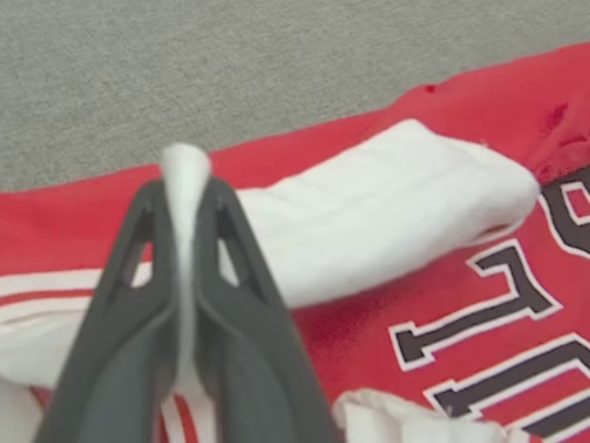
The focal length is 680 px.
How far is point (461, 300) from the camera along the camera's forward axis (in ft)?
0.74

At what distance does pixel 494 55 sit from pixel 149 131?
0.564 feet

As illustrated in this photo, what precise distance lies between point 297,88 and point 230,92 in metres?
0.03

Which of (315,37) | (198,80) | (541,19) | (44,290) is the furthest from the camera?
(541,19)

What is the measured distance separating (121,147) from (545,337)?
15.3 centimetres

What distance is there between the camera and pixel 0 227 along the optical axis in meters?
0.19

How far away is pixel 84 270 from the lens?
0.616ft

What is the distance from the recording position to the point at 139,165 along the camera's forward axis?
231mm

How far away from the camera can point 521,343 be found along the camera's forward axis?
22.1 centimetres

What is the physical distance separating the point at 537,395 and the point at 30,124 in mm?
189

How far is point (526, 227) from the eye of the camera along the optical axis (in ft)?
0.82

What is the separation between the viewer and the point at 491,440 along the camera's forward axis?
0.18m

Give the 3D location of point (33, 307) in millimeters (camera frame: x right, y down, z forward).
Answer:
(-68, 23, 173)

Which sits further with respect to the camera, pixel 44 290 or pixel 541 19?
pixel 541 19

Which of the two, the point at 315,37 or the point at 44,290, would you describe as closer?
the point at 44,290

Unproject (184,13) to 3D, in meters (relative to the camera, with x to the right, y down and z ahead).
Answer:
(-0.050, -0.096, 0.302)

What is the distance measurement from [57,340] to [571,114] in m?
0.21

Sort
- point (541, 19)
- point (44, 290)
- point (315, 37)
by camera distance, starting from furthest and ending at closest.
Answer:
point (541, 19)
point (315, 37)
point (44, 290)

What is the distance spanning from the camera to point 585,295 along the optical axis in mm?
238

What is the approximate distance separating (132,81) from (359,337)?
135 mm

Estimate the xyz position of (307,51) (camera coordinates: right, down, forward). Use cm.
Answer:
(0.6, -7.5, 29.7)

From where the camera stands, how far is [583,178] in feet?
0.89
